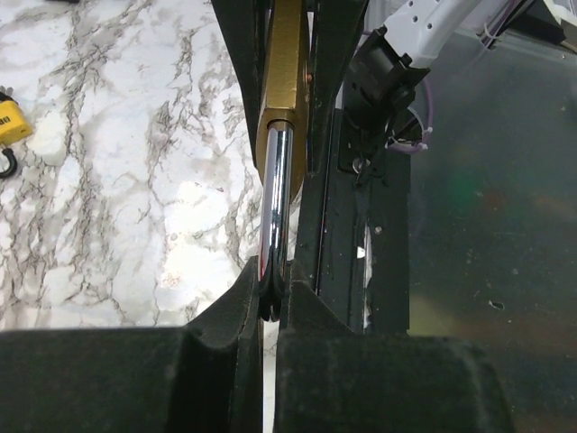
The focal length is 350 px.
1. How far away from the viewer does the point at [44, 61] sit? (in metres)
About 0.475m.
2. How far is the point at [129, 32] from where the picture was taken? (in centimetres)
Roughly 52.2cm.
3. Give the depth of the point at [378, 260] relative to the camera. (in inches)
Depth: 18.7in.
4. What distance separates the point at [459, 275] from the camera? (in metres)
The camera is 0.494m from the point at [459, 275].
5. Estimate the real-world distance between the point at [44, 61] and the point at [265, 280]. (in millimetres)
My estimate is 544mm.
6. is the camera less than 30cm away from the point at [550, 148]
no
